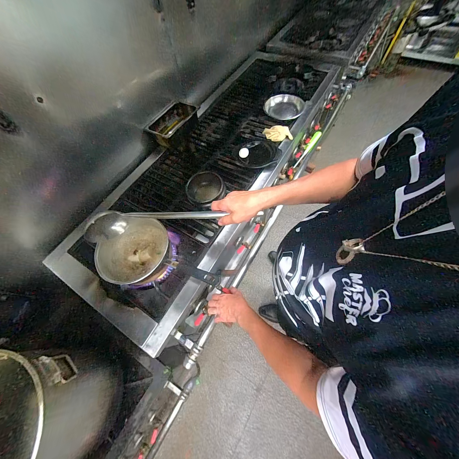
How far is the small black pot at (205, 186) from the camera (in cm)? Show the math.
Endpoints: (185, 189), (225, 189)
Physical size ~ 16.9 cm
Size in pixels = 225 - 185 = 40 px
Focal length ~ 190 px
Depth = focal length * physical size / size in pixels = 190 * 16.9 / 40 = 80.3 cm
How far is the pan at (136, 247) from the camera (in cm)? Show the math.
Endpoints: (94, 251), (168, 251)
Physical size ~ 25.4 cm
Size in pixels = 168 - 94 = 74 px
Depth = focal length * physical size / size in pixels = 190 * 25.4 / 74 = 65.2 cm
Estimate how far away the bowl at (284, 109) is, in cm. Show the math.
Endpoints: (263, 106), (305, 106)
Physical size ~ 22.3 cm
Size in pixels = 305 - 263 = 42 px
Depth = focal length * physical size / size in pixels = 190 * 22.3 / 42 = 100.9 cm
